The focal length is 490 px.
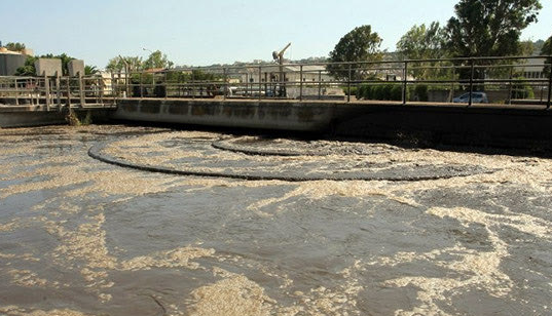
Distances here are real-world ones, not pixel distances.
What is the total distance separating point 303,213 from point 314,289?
2.56 metres

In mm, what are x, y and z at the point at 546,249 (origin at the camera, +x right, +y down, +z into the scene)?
(3036, 1034, 5539)

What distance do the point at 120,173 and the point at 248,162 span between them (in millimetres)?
2831

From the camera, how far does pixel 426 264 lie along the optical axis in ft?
16.8

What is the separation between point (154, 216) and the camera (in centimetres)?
694

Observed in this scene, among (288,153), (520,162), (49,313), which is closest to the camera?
(49,313)

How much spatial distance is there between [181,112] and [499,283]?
1722 centimetres

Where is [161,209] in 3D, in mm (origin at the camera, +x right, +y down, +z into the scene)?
(-1690, 770, 7330)

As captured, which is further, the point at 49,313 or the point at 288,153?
the point at 288,153

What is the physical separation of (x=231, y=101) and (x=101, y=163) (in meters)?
8.16

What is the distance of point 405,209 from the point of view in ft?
23.5

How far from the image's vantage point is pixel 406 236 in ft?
19.7

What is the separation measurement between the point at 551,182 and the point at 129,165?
8.36 meters

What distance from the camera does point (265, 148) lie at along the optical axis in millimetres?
13692

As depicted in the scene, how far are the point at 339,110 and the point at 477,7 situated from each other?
28054 millimetres

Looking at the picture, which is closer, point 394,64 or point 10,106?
point 394,64

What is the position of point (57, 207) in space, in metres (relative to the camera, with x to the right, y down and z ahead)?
(-3.32, 0.76, 7.50)

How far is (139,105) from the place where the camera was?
2215 centimetres

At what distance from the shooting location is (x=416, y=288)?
4530 mm

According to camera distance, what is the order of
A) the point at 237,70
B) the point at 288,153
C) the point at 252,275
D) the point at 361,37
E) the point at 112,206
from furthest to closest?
the point at 361,37 → the point at 237,70 → the point at 288,153 → the point at 112,206 → the point at 252,275

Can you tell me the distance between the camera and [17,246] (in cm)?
575

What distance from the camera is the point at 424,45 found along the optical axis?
206 ft

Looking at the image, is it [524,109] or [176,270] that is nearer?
[176,270]
